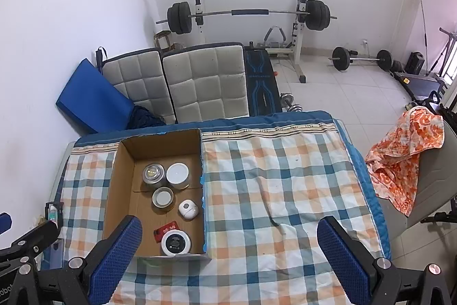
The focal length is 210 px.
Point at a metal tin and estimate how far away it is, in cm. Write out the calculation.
Location: (153, 173)
Endpoints: (153, 163), (154, 189)
Size in the image = √((154 − 153)² + (189 − 163)²) = 26 px
Real size ≈ 7.4 cm
Depth = focal length × real size / size in the image = 210 × 7.4 / 26 = 59.8 cm
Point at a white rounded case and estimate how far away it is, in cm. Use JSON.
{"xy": [187, 208], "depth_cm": 54.3}
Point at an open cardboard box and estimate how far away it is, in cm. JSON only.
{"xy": [117, 177], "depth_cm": 53.7}
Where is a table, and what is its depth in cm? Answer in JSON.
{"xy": [282, 191], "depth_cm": 57.8}
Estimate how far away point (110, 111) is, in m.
0.999
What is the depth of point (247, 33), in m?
2.048
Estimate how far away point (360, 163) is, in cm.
59.3
